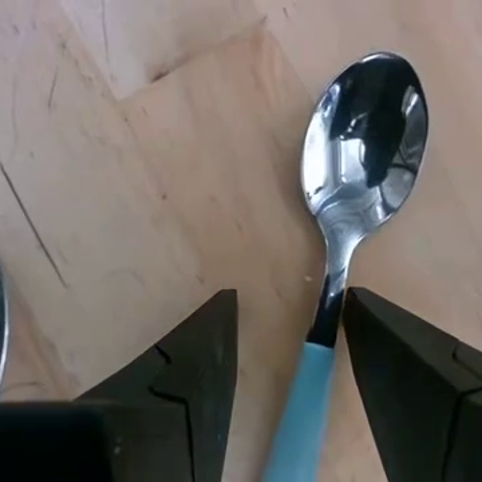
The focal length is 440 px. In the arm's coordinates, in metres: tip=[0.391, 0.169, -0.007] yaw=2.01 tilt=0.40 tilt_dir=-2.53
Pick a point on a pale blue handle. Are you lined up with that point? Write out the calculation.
Pale blue handle: pixel (297, 442)
Going straight down, the gripper lands at: (301, 315)
Gap right in the image ≈ 0.000 m
Gap up in the image ≈ -0.029 m
Image right, in the arm's axes = (cos(yaw), sin(yaw)) = (cos(2.01), sin(2.01)) = (-0.425, 0.905)
Image up, in the arm's axes = (-sin(yaw), cos(yaw)) = (-0.905, -0.425)
Move = gap right × image right + gap up × image up = 0.000 × (-0.425, 0.905) + (-0.029) × (-0.905, -0.425) = (0.026, 0.012) m
Target = tip + move = (0.391, 0.169) + (0.026, 0.012) = (0.417, 0.181) m
Length of the move = √(0.026² + 0.012²) = 0.029 m
Lined up (within 0.02 m)? 0.029 ≥ 0.02, so no
